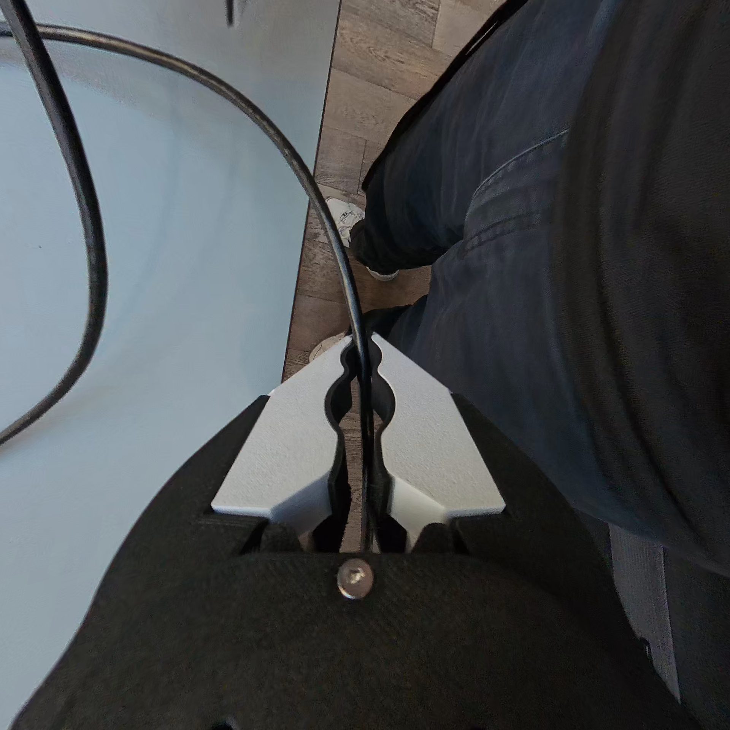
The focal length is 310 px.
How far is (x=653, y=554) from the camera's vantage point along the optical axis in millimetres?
454

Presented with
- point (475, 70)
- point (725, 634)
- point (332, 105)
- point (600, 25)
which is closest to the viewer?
point (600, 25)

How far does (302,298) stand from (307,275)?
2.75 inches

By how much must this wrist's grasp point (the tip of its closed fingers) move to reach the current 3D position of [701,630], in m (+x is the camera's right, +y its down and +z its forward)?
(0.445, 0.365, 0.252)

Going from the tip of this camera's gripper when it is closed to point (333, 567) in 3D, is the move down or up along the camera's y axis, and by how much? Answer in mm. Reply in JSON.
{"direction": "down", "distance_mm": 48}

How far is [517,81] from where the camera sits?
0.186 m

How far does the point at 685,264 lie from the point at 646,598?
0.626 meters

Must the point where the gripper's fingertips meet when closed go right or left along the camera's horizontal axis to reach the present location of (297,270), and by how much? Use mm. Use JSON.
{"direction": "left", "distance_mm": 44}

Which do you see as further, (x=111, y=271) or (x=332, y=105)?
(x=332, y=105)

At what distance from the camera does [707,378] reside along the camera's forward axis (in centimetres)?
10.9

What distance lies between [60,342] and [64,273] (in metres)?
0.039

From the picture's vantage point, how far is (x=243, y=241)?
19.4 centimetres

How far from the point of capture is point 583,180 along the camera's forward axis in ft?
0.439

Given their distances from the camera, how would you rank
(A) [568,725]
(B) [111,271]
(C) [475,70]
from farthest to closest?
(C) [475,70], (B) [111,271], (A) [568,725]

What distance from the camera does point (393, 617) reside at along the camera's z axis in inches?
1.80

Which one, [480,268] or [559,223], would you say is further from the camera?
[480,268]

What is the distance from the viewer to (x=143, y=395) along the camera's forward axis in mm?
188

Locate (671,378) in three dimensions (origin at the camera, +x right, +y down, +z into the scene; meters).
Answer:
(0.117, 0.005, 0.117)

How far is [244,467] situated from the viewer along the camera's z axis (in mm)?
73

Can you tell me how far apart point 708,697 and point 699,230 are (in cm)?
66.9

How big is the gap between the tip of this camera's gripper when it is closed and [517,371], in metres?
0.093

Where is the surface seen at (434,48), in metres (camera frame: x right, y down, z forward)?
(0.214, -0.984, 0.951)

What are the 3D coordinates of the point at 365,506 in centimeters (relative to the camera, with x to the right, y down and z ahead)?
(0.0, 7.3, 15.8)

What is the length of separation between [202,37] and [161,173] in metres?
0.083

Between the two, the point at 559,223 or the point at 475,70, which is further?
the point at 475,70

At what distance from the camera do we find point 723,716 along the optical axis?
0.392m

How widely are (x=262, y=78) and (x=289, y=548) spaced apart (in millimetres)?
253
